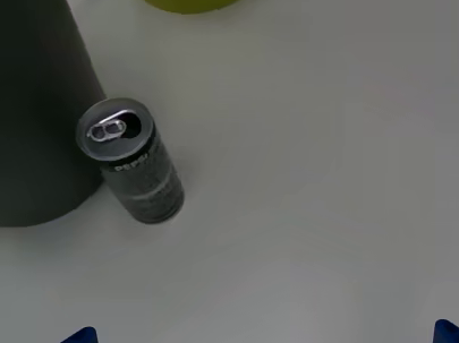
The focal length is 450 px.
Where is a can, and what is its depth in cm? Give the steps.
Position in the image: (127, 145)
Endpoints: (106, 180), (160, 140)
Span in pixels = sqrt((160 - 106)^2 + (180 - 140)^2) = 67 px
Real span: about 4.8 cm
Depth = focal length * real span / span in pixels = 450 * 4.8 / 67 = 32.2 cm
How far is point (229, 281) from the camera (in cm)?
35.9
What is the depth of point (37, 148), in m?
0.315
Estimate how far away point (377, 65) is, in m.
0.450
